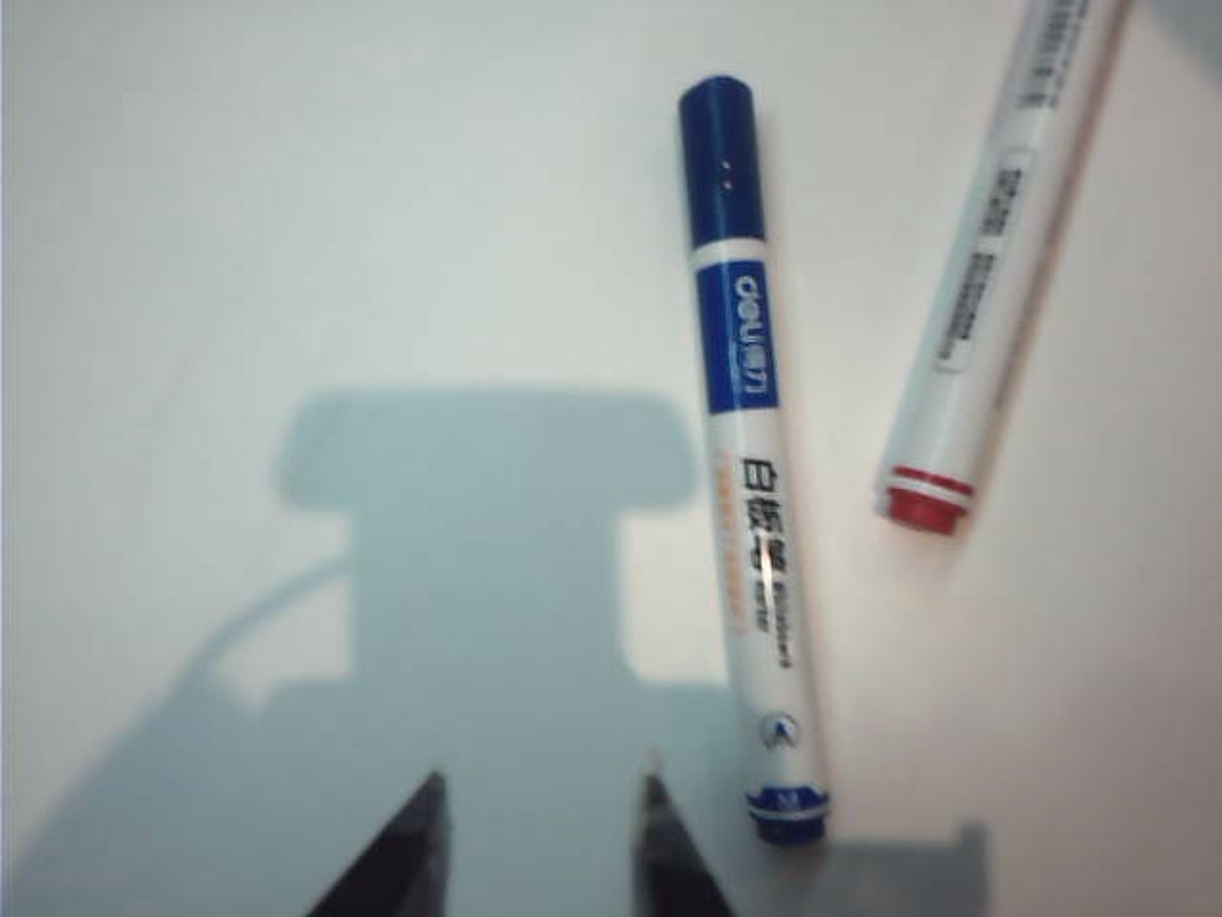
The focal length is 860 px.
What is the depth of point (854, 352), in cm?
17.6
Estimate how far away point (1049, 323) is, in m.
0.174
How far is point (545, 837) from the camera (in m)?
0.173
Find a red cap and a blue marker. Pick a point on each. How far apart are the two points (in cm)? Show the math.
Red cap: at (923, 511), depth ≈ 16.3 cm
Blue marker: at (757, 553), depth ≈ 16.2 cm
Offset across the image ≈ 3.2 cm
Depth offset = 16.3 - 16.2 = 0.1 cm
Total distance = √(offset across the image² + depth offset²) = √(3.2² + 0.1²) = 3.2 cm
